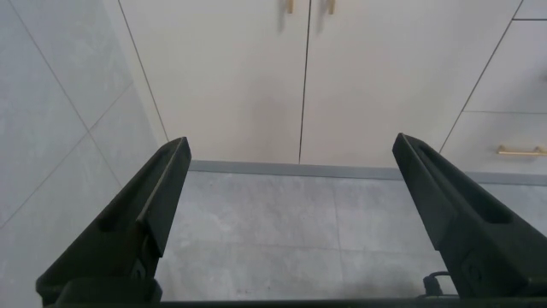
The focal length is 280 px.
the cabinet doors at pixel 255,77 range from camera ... 67.6 centimeters
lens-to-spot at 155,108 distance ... 75.6 centimeters
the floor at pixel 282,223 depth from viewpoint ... 84.8 centimeters
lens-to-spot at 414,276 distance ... 72.7 centimeters
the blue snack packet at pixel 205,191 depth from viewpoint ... Blue snack packet not found
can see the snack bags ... No
